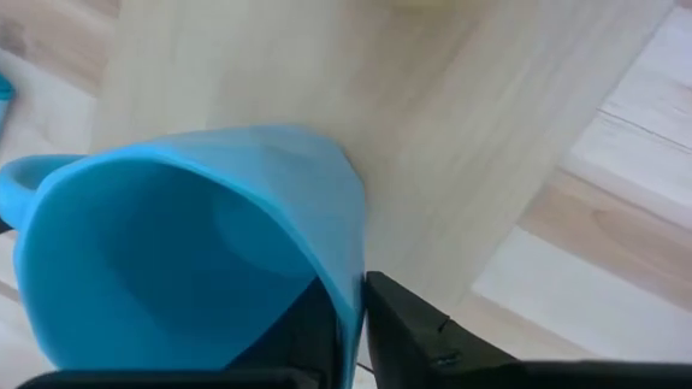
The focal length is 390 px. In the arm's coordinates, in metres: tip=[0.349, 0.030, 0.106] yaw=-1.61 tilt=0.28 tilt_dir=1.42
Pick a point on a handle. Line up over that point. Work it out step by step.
Handle: at (9, 193)
Spot straight below the gripper: (374, 215)
Error right in the picture ≈ -0.081 m
Error up in the picture ≈ 0.028 m
Picture right, in the arm's axes = (cos(yaw), sin(yaw)) = (cos(-1.61), sin(-1.61)) = (-0.039, -0.999)
Picture up, in the arm's axes = (-sin(yaw), cos(yaw)) = (0.999, -0.039)
Move = error right * picture right + error up * picture up = -0.081 * (-0.039, -0.999) + 0.028 * (0.999, -0.039) = (0.031, 0.080) m
Goal = tip + move = (0.349, 0.030) + (0.031, 0.080) = (0.380, 0.110) m
Distance to move = sqrt(0.031^2 + 0.080^2) = 0.086 m
Lined up to begin with (within 0.02 m)? 0.086 >= 0.02, so no
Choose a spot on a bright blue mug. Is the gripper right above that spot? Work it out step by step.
Bright blue mug: at (184, 228)
Spot straight below the gripper: (374, 215)
Error right in the picture ≈ -0.065 m
Error up in the picture ≈ 0.003 m
Picture right, in the arm's axes = (cos(yaw), sin(yaw)) = (cos(-1.61), sin(-1.61)) = (-0.039, -0.999)
Picture up, in the arm's axes = (-sin(yaw), cos(yaw)) = (0.999, -0.039)
Move = error right * picture right + error up * picture up = -0.065 * (-0.039, -0.999) + 0.003 * (0.999, -0.039) = (0.006, 0.065) m
Goal = tip + move = (0.349, 0.030) + (0.006, 0.065) = (0.355, 0.095) m
Distance to move = sqrt(0.006^2 + 0.065^2) = 0.065 m
Lined up (within 0.02 m)? 0.065 >= 0.02, so no
